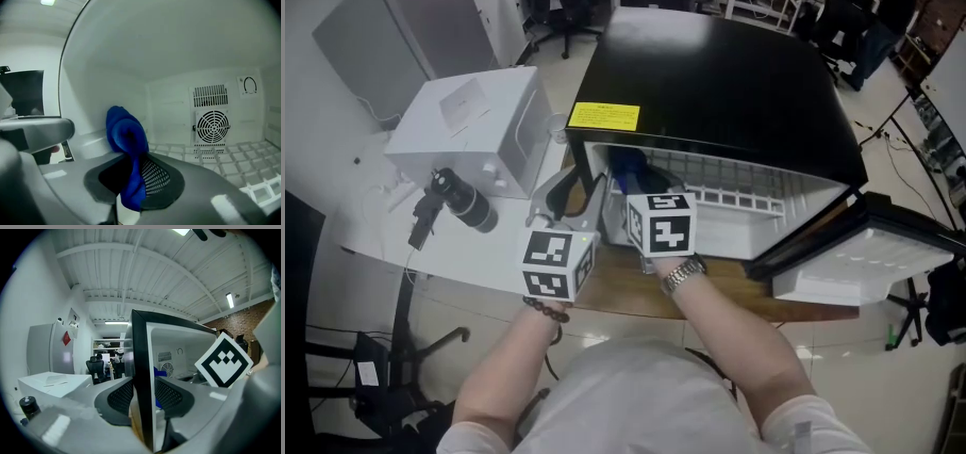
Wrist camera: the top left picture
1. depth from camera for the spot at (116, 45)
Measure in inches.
2.7 inches.
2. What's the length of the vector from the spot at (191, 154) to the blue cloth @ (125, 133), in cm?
20.9 centimeters.
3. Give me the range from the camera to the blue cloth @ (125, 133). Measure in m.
0.097 meters.
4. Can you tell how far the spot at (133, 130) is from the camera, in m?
0.098 meters.
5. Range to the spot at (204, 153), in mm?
164 millimeters.
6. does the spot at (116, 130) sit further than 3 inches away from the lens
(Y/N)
Y.
